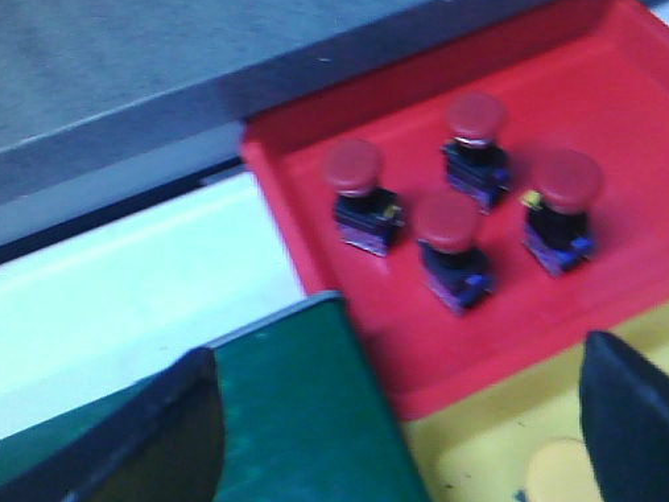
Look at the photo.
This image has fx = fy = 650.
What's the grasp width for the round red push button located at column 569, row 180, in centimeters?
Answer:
3.5
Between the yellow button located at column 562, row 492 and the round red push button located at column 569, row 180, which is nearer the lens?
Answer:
yellow button
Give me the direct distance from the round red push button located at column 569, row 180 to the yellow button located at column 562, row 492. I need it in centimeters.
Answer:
16.1
